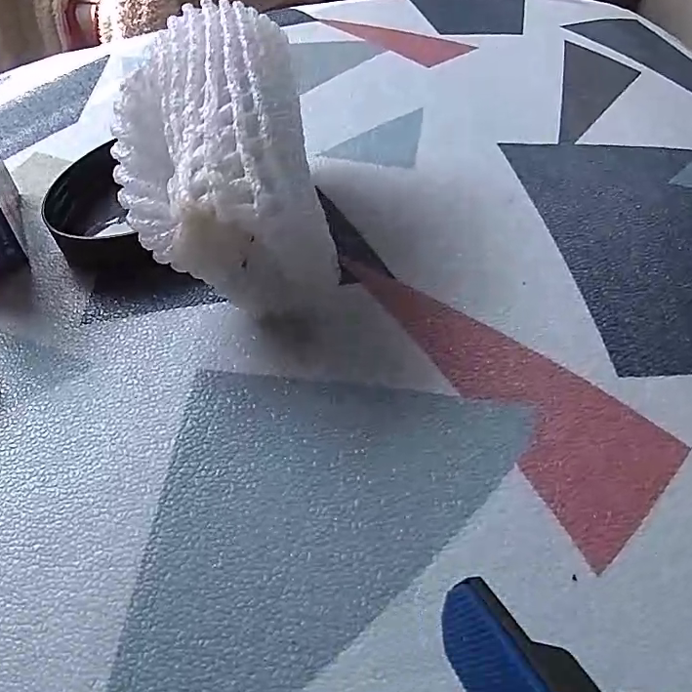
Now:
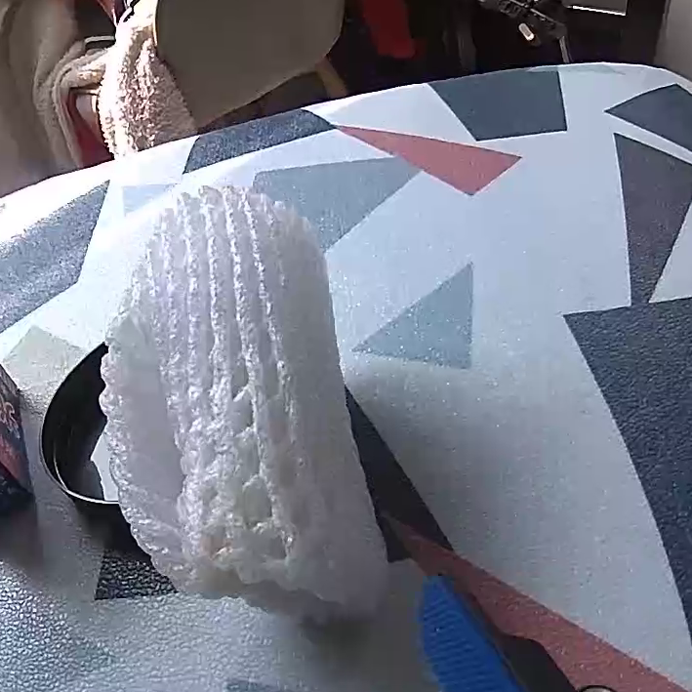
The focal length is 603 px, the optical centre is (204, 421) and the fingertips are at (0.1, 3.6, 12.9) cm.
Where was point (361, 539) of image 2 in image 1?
[321, 235]
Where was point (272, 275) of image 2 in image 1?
[254, 48]
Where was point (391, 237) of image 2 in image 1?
[357, 90]
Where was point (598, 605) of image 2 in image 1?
[522, 324]
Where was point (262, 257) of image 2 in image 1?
[246, 37]
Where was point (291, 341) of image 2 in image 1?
[266, 89]
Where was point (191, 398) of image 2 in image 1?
[186, 113]
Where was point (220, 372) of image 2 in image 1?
[209, 96]
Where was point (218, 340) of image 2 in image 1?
[209, 78]
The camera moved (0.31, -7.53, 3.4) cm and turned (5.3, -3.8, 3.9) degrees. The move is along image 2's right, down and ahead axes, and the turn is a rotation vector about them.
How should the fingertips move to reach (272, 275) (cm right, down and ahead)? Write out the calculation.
Same point in image 1: (254, 48)
Lens distortion: too large to triangulate
Depth by eye ≈ 15.6 cm
Right of the camera = (x - centre x) × depth / focal length = (272 - 204) × 15.6 / 603 = 1.8 cm
Down from the camera = (y - centre y) × depth / focal length = (275 - 421) × 15.6 / 603 = -3.8 cm
From the fingertips = (right, down, depth) - fingertips = (1.8, -3.8, 15.6) - (0.1, 3.6, 12.9) = (1.7, -7.4, 2.7) cm
Between the fingers? no
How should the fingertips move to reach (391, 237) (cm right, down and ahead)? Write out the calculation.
Same point in image 1: (357, 90)
Lens distortion: too large to triangulate
Depth by eye ≈ 26.6 cm
Right of the camera ≈ 8.9 cm
Down from the camera ≈ -8.7 cm
From the fingertips = (right, down, depth) - fingertips = (8.9, -8.7, 26.6) - (0.1, 3.6, 12.9) = (8.8, -12.3, 13.7) cm
Between the fingers? no
